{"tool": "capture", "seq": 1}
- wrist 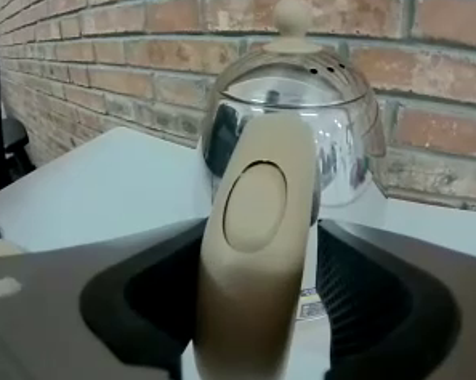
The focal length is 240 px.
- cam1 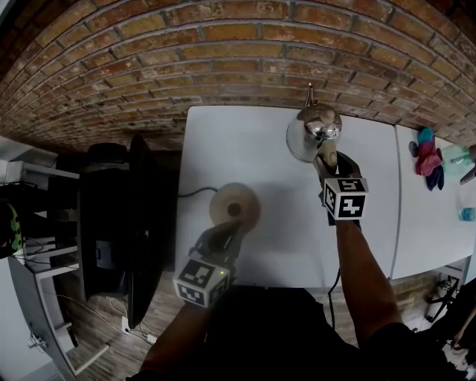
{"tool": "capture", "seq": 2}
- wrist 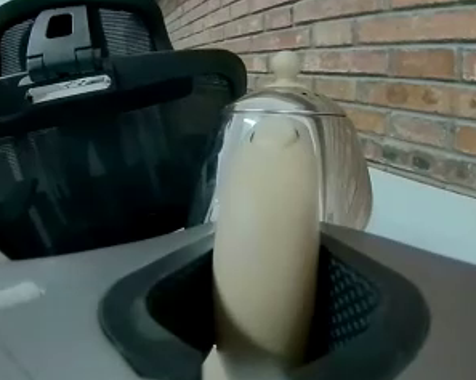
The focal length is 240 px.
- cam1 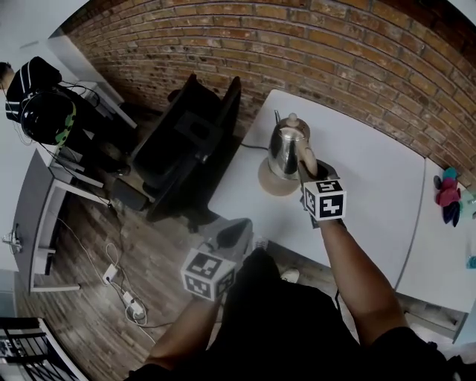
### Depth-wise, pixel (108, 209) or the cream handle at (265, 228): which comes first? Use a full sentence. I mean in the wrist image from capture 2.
Of pixel (108, 209) and the cream handle at (265, 228), nearest the camera position is the cream handle at (265, 228).

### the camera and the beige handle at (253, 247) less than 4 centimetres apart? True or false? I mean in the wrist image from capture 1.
false

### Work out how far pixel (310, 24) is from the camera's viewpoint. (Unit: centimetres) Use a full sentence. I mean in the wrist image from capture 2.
The camera is separated from pixel (310, 24) by 43.2 centimetres.

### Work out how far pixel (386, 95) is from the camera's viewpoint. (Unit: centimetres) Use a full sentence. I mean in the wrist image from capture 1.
Looking through the camera, pixel (386, 95) is about 21.2 centimetres away.

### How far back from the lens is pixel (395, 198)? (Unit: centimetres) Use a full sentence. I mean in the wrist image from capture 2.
Relative to the camera, pixel (395, 198) sits at a depth of 36.7 centimetres.

